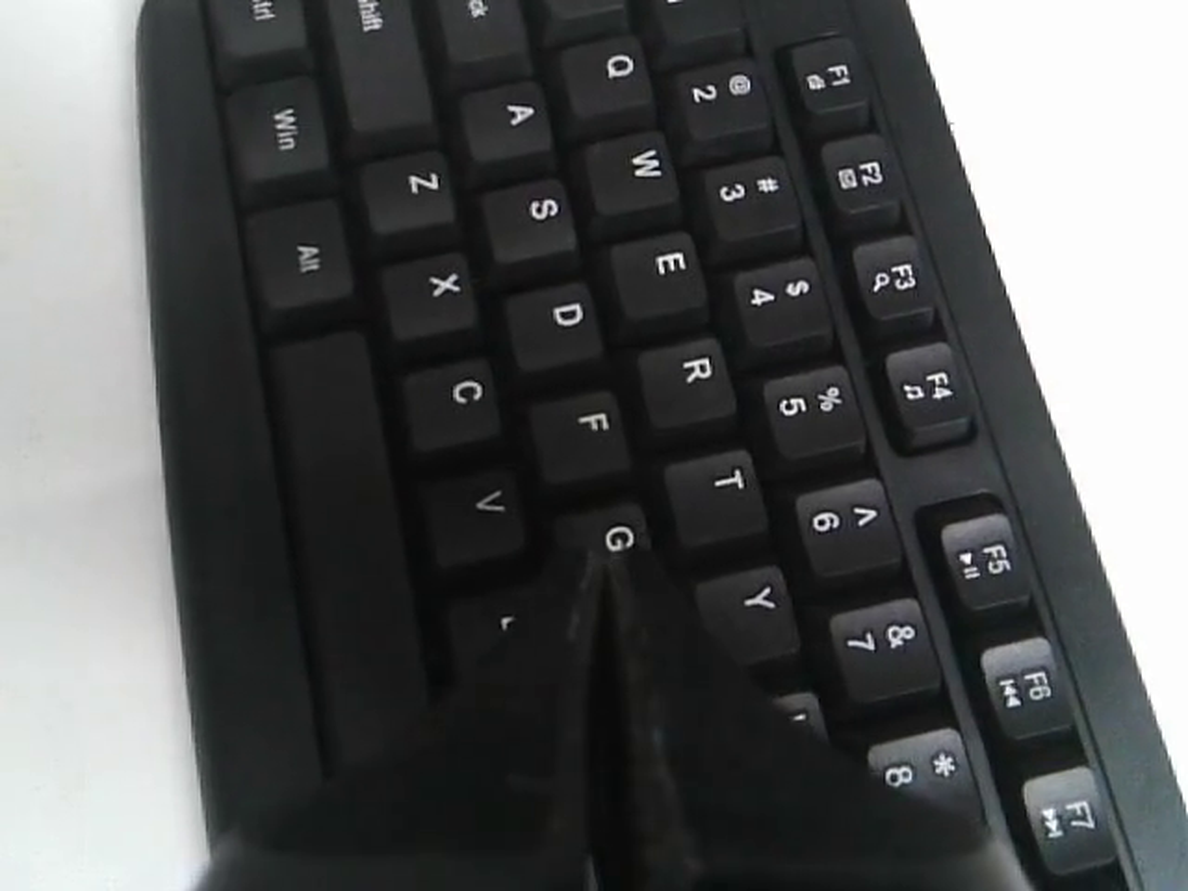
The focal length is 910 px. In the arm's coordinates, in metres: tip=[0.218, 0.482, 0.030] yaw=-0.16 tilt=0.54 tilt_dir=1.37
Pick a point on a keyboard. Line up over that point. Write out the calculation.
Keyboard: pixel (526, 279)
Spot straight below the gripper: (598, 654)
Offset right in the picture ≈ -0.012 m
Offset up in the picture ≈ 0.061 m
Picture right, in the arm's axes = (cos(yaw), sin(yaw)) = (cos(-0.16), sin(-0.16)) = (0.987, -0.159)
Picture up, in the arm's axes = (-sin(yaw), cos(yaw)) = (0.159, 0.987)
Move = offset right × picture right + offset up × picture up = -0.012 × (0.987, -0.159) + 0.061 × (0.159, 0.987) = (-0.002, 0.062) m
Goal = tip + move = (0.218, 0.482) + (-0.002, 0.062) = (0.216, 0.544) m
Length of the move = √((-0.002)² + 0.062²) = 0.062 m
Already lined up (within 0.02 m)? 0.062 ≥ 0.02, so no
